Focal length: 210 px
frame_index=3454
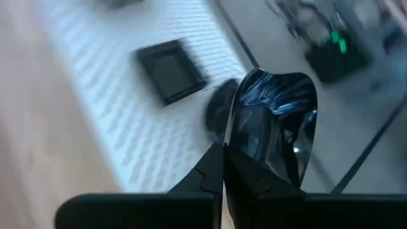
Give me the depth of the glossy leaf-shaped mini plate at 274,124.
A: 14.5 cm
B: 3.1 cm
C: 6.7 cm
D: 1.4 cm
A: 14.5 cm
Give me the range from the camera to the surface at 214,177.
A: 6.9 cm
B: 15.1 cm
A: 6.9 cm
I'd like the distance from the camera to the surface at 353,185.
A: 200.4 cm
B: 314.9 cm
A: 200.4 cm
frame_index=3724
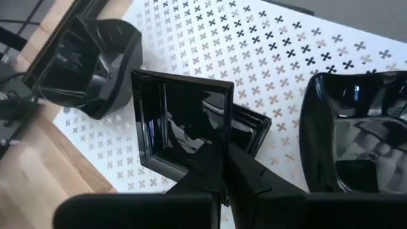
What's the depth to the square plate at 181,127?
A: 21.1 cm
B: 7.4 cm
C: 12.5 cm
C: 12.5 cm
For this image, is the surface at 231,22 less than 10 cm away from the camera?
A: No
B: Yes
A: No
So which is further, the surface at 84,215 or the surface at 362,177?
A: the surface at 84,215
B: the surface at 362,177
B: the surface at 362,177
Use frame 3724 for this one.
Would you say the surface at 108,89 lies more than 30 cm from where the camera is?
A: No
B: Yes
A: No
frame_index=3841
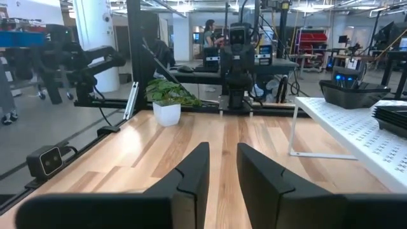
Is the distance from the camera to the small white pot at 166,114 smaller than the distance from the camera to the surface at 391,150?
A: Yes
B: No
B: No
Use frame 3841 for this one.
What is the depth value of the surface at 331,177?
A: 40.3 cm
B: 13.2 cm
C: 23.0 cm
A: 40.3 cm
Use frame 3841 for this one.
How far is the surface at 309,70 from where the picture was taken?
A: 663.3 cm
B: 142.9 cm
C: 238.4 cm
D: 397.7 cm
D: 397.7 cm
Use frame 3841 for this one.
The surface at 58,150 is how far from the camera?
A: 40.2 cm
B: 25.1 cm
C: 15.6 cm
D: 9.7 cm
A: 40.2 cm
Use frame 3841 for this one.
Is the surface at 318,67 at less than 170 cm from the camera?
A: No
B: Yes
A: No
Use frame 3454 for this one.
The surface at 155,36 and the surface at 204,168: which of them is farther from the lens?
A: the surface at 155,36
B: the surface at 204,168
A: the surface at 155,36
